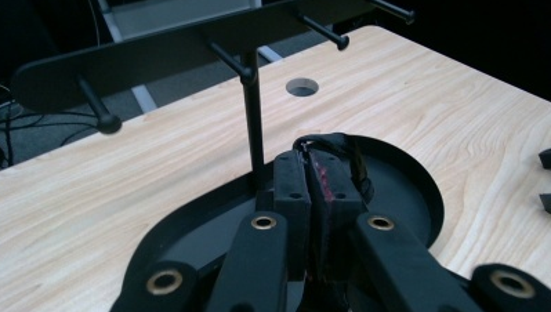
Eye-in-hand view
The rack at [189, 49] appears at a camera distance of 0.159 m.
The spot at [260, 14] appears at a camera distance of 0.173 m.
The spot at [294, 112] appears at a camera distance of 0.414 m.
